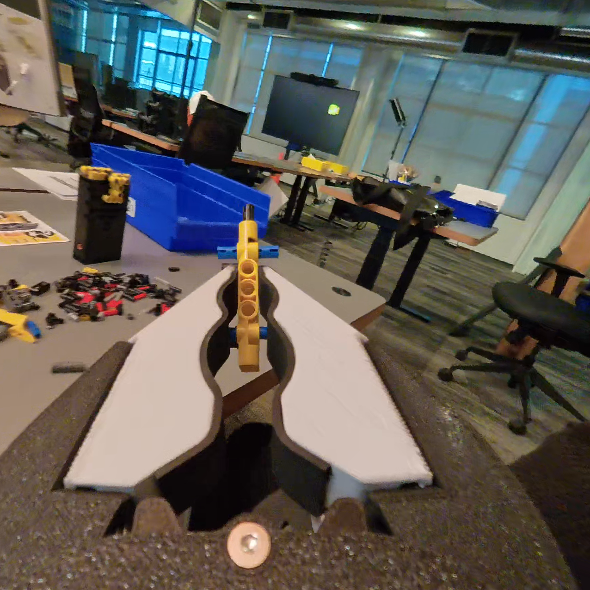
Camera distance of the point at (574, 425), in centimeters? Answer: Looks like 31.1 cm.
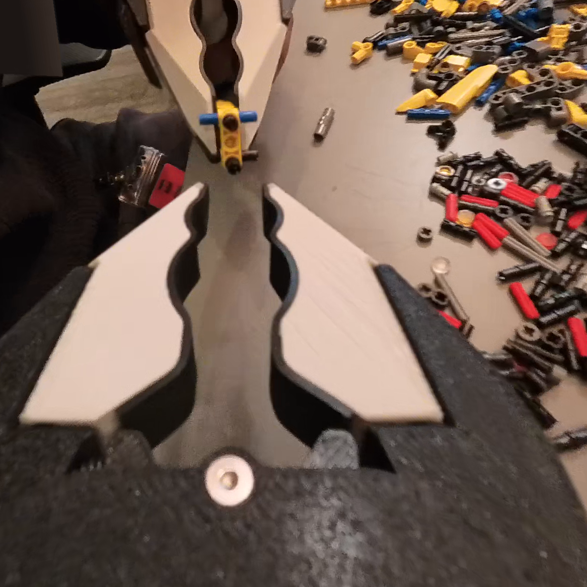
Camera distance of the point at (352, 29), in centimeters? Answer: Looks like 29.0 cm.
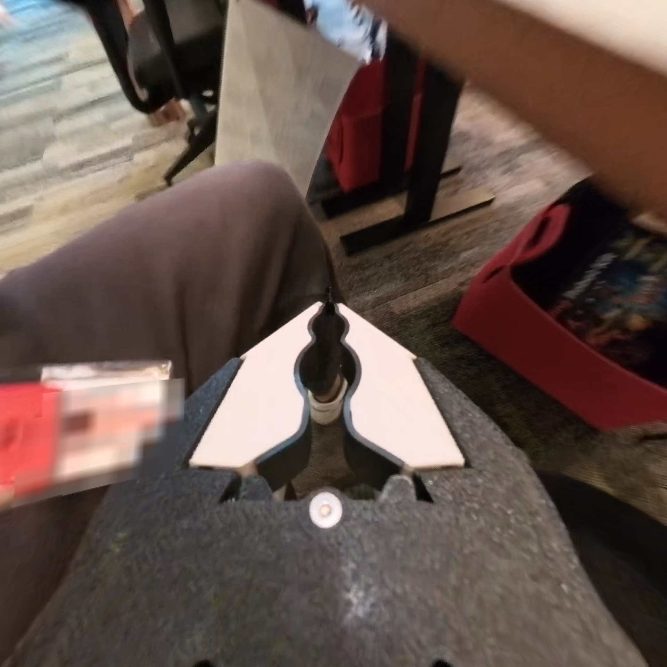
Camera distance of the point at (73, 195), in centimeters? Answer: Looks like 131.1 cm.
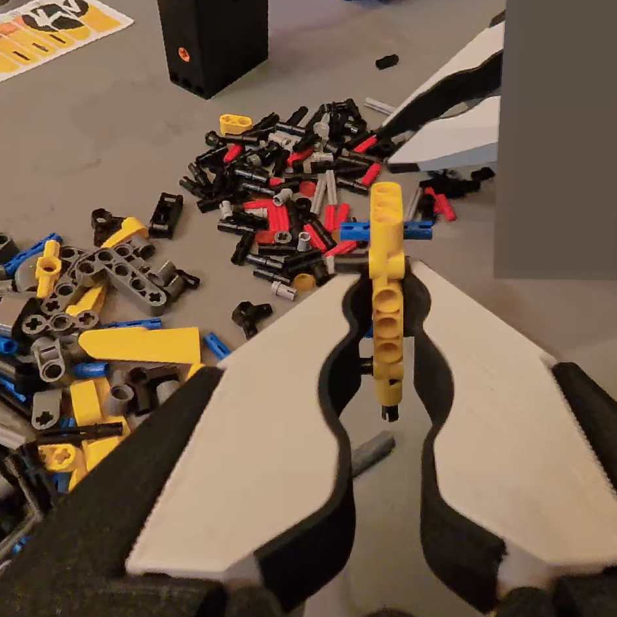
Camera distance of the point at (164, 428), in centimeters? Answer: Looks like 8.7 cm.
